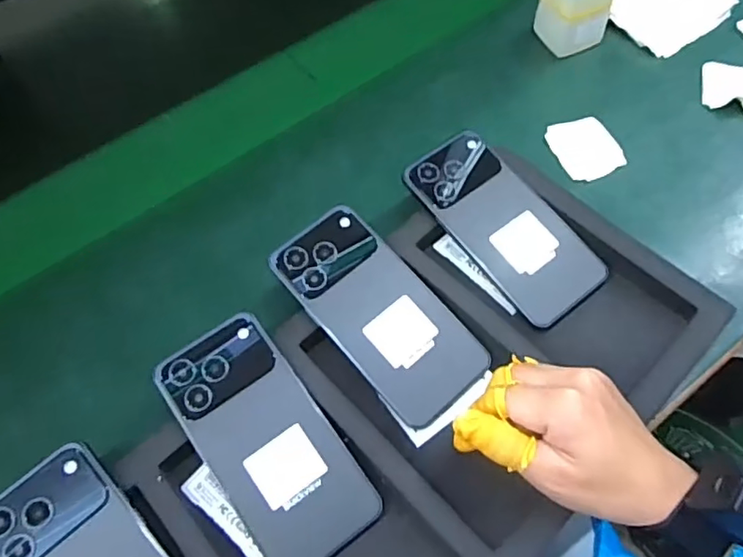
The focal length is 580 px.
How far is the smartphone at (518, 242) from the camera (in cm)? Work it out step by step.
Opposite edges: (435, 148), (575, 307)
Real size across the view ≈ 16.2 cm
Apparent size = √((575 − 435)² + (307 − 148)²) = 212 px
Distance from the camera = focal length × real size ÷ apparent size = 580 × 16.2 ÷ 212 = 44.3 cm
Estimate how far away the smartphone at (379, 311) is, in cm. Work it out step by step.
Opposite edges: (309, 225), (464, 409)
Real size across the view ≈ 17.0 cm
Apparent size = √((464 − 309)² + (409 − 225)²) = 241 px
Distance from the camera = focal length × real size ÷ apparent size = 580 × 17.0 ÷ 241 = 40.9 cm
